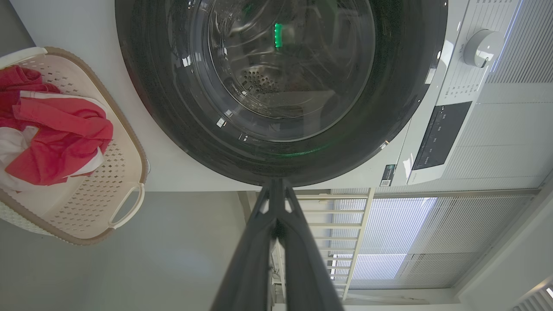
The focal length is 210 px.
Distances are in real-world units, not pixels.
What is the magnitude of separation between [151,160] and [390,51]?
1.641ft

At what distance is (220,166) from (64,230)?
0.286 metres

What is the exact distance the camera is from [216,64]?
38.2cm

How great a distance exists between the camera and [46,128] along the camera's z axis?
0.922 feet

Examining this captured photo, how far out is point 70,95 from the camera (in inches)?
13.16

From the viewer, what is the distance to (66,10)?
307mm

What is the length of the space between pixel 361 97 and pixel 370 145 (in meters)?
0.086

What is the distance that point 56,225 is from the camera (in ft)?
1.142

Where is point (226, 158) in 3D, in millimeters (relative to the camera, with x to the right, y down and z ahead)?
(-99, 14, 410)

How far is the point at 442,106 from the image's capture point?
15.21 inches

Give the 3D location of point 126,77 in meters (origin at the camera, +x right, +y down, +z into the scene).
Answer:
(-0.266, -0.133, 0.363)

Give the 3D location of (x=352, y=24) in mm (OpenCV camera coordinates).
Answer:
(115, -194, 315)

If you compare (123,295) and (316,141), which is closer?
(316,141)

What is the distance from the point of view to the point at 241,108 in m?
0.423

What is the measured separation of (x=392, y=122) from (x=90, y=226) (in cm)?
54.8

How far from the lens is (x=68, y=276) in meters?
0.410

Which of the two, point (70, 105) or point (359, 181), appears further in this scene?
point (359, 181)

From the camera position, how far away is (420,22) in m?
0.260

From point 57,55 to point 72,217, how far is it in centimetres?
27.9

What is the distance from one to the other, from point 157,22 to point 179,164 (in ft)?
0.933
